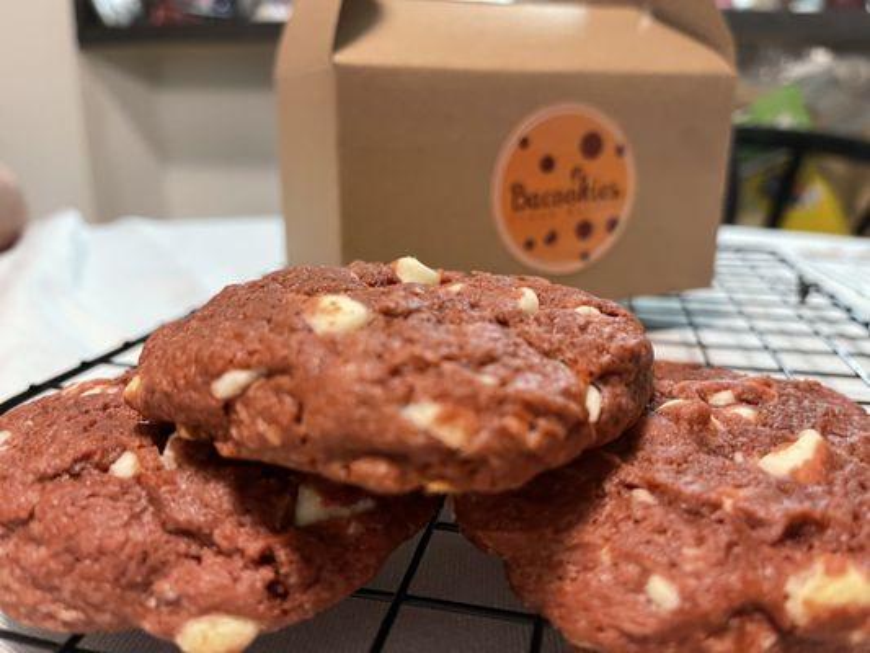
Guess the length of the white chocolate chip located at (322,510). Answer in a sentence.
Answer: The estimated length of the white chocolate chip located at (322,510) is 1.3 centimeters.
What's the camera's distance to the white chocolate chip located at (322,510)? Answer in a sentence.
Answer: Relative to the camera, the white chocolate chip located at (322,510) sits at a depth of 20.2 centimeters.
